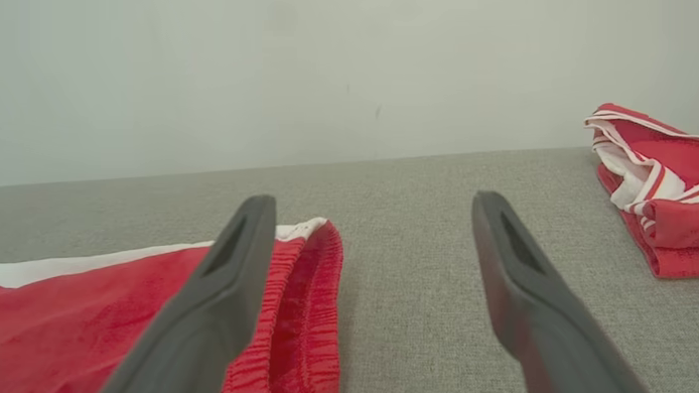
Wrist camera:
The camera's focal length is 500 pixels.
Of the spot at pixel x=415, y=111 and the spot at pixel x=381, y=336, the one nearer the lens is the spot at pixel x=381, y=336.
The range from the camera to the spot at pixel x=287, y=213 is 16 inches.
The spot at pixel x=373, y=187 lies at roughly 17 inches from the camera.
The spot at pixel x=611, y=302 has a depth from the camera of 10 inches.
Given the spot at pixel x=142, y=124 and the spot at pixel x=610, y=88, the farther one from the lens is the spot at pixel x=142, y=124.
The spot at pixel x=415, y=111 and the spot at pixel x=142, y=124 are 15 inches apart.
